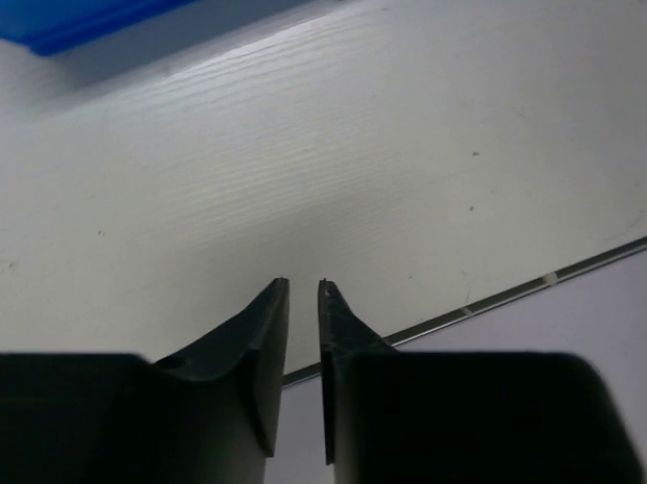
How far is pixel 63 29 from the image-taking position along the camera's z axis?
183mm

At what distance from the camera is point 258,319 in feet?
0.336

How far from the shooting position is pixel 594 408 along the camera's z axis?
0.104ft

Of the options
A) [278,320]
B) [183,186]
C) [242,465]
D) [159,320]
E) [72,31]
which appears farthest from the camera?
[159,320]

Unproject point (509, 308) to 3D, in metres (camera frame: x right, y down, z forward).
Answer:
(0.133, 0.047, 0.291)

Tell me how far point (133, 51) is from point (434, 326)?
0.251 m

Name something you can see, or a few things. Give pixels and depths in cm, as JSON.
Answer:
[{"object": "tabletop", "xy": [408, 146], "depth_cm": 25.0}]

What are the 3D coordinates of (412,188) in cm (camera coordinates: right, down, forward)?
(5.6, -3.3, 25.8)

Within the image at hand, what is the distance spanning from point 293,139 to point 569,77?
17.6cm

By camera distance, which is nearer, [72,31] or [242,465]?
[242,465]

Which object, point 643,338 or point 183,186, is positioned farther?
point 643,338

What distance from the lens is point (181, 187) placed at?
235 mm

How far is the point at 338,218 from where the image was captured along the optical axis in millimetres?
255

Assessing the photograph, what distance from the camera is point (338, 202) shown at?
25.3 centimetres

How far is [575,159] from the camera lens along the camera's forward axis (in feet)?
0.887

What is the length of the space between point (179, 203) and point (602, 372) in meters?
0.339

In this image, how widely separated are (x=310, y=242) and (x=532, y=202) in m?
0.151

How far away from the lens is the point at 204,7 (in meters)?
0.212
